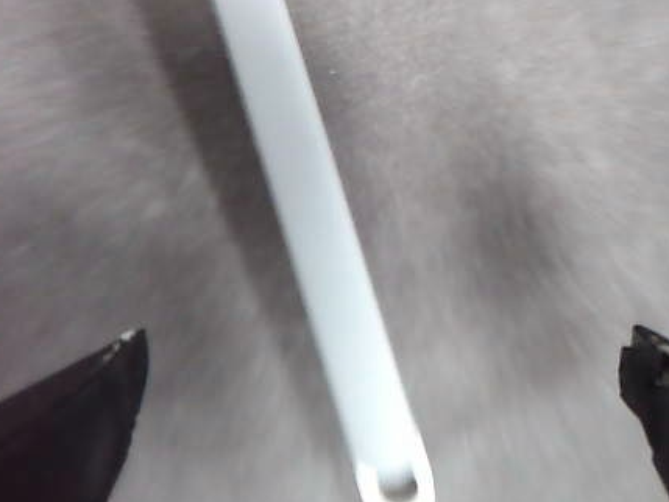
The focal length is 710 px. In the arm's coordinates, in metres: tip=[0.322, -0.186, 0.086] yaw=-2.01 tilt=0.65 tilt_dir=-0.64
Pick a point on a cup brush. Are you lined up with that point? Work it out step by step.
Cup brush: at (301, 211)
Going straight down, the gripper lands at: (356, 371)
Gap right in the picture ≈ -0.016 m
Gap up in the picture ≈ 0.043 m
Picture right, in the arm's axes = (cos(yaw), sin(yaw)) = (cos(-2.01), sin(-2.01)) = (-0.425, -0.905)
Picture up, in the arm's axes = (-sin(yaw), cos(yaw)) = (0.905, -0.425)
Move = gap right * picture right + gap up * picture up = -0.016 * (-0.425, -0.905) + 0.043 * (0.905, -0.425) = (0.046, -0.004) m
Goal = tip + move = (0.322, -0.186) + (0.046, -0.004) = (0.368, -0.190) m
Length of the move = sqrt(0.046^2 + (-0.004)^2) = 0.046 m
Lined up (within 0.02 m)? 0.046 >= 0.02, so no
